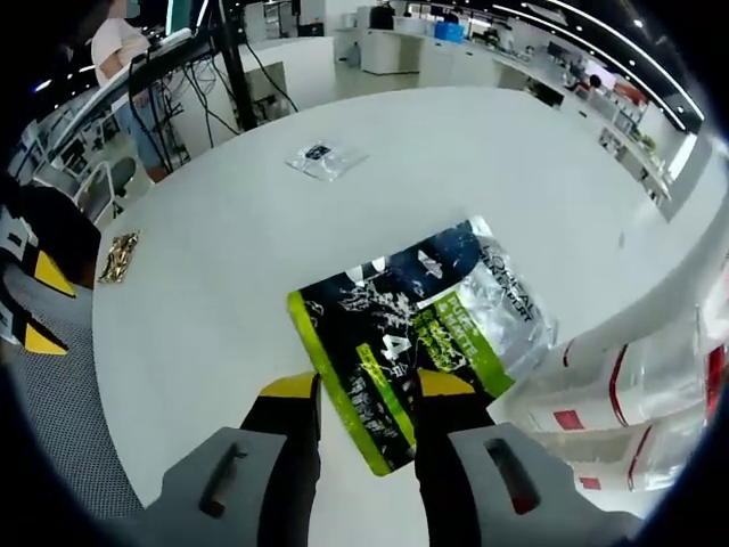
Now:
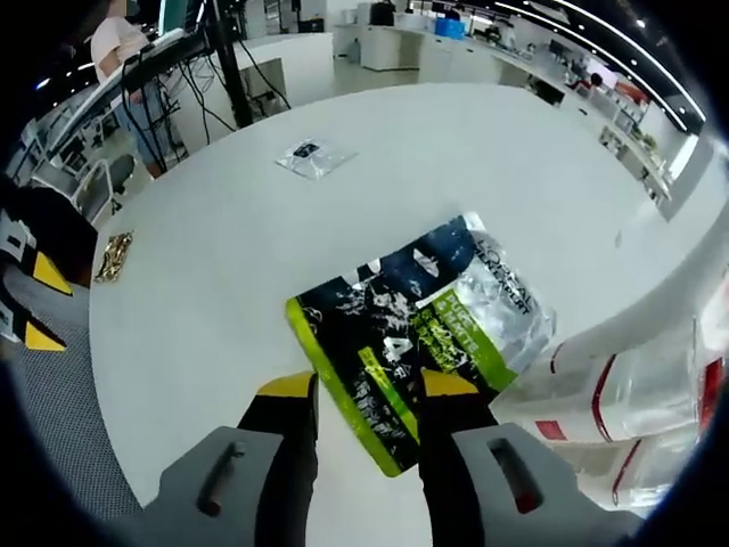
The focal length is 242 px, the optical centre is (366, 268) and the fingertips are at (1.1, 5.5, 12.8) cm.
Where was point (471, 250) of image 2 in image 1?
[476, 254]
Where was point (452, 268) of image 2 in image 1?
[456, 271]
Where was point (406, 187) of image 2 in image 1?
[413, 189]
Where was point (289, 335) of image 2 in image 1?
[290, 328]
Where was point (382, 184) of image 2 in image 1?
[391, 186]
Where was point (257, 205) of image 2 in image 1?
[267, 206]
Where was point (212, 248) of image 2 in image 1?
[219, 249]
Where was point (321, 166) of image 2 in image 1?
[333, 168]
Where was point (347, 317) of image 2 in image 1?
[348, 313]
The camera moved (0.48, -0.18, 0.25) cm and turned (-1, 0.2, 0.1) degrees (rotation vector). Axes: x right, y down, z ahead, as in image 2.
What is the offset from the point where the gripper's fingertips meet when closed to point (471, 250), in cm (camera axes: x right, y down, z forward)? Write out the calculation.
Same point in image 1: (476, 254)
Lens distortion: small
Corrected for the turn = (476, 254) rotated by (1, -0.2, -0.1) degrees = (475, 250)
Disparity in x = 475 − 471 = 4 px, too small to triangulate
Depth ≈ 16.5 cm
Right of the camera ≈ 7.6 cm
Down from the camera ≈ -1.3 cm
From the fingertips = (right, down, depth) − fingertips = (7.6, -1.3, 16.5) − (1.1, 5.5, 12.8) = (6.5, -6.8, 3.7) cm
Between the fingers? no
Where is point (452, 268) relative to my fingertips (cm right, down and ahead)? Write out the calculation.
Same point in image 1: (456, 271)
Lens distortion: small
Corrected for the turn = (456, 271) rotated by (1, -0.2, -0.1) degrees = (455, 267)
Disparity in x = 455 − 452 = 3 px, too small to triangulate
Depth ≈ 15.6 cm
Right of the camera ≈ 5.8 cm
Down from the camera ≈ 0.0 cm
From the fingertips = (right, down, depth) − fingertips = (5.8, 0.0, 15.6) − (1.1, 5.5, 12.8) = (4.7, -5.5, 2.8) cm
Between the fingers? no
